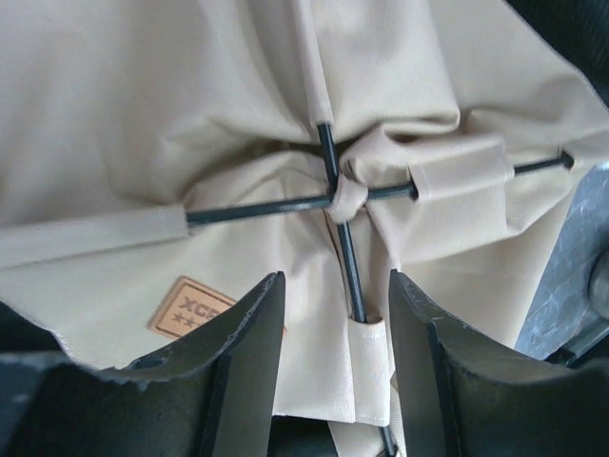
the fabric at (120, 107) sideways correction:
106 millimeters left
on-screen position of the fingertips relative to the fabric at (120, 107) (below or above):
below
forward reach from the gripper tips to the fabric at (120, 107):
93 millimeters
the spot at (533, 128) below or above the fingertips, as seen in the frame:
above
